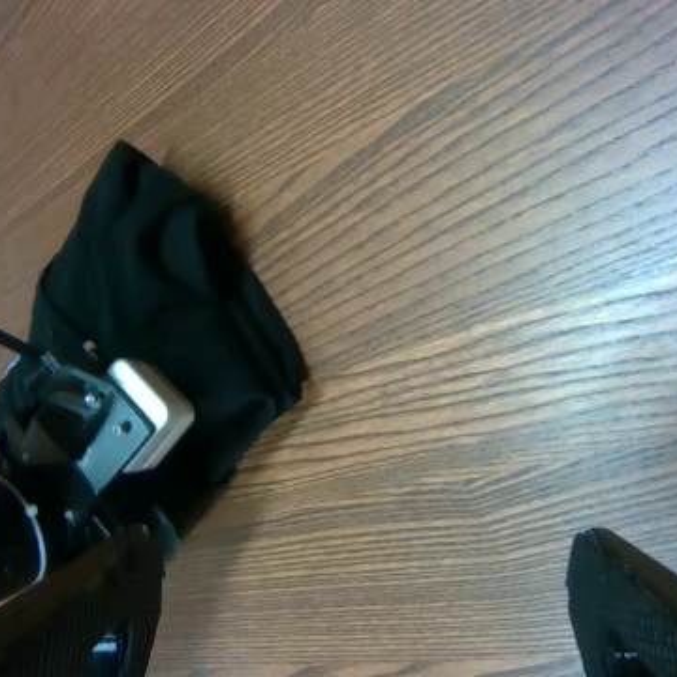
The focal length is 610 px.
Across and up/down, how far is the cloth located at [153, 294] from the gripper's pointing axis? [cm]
Left 13 centimeters, down 6 centimeters

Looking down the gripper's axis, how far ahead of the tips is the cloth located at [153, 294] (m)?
0.27 meters

